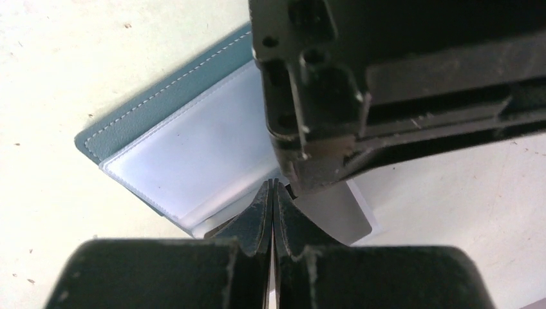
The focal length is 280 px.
From this vantage point, how far off is point (512, 215) (inches)?
10.7 inches

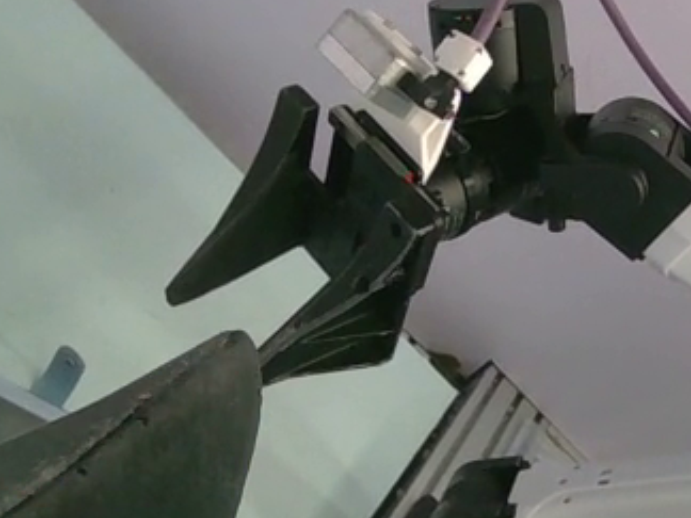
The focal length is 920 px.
From this vantage point, how far off is point (662, 43) (inches)?
29.9 inches

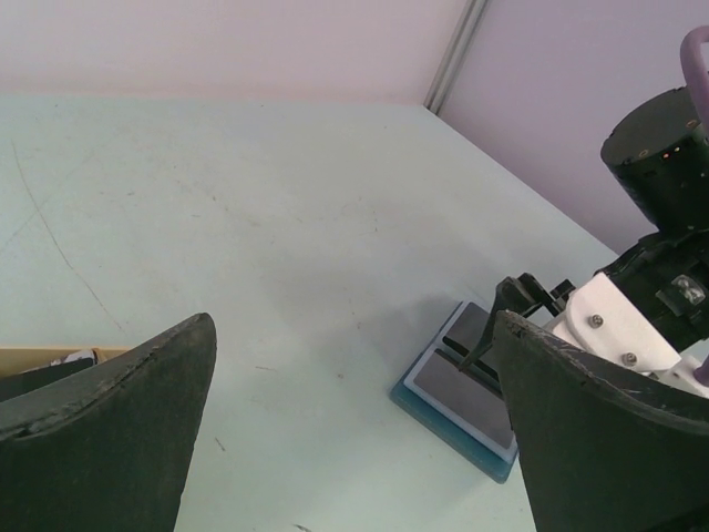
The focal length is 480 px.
From this vantage point, how far off is point (286, 261) (inches)?
17.7 inches

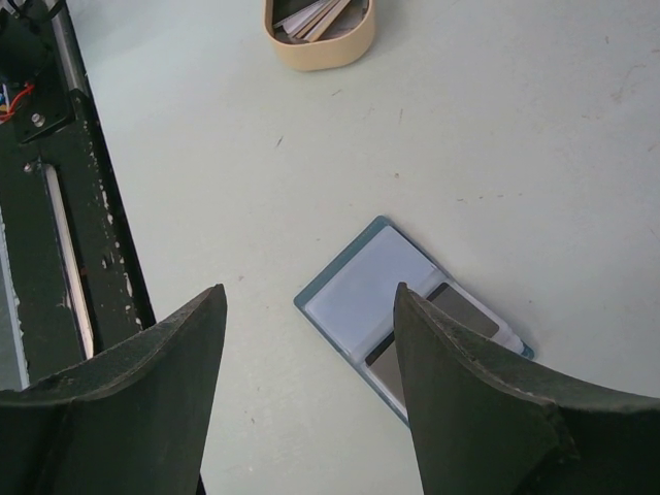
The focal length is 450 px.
From this vantage point, how far off is point (541, 276) (inches)?
13.4 inches

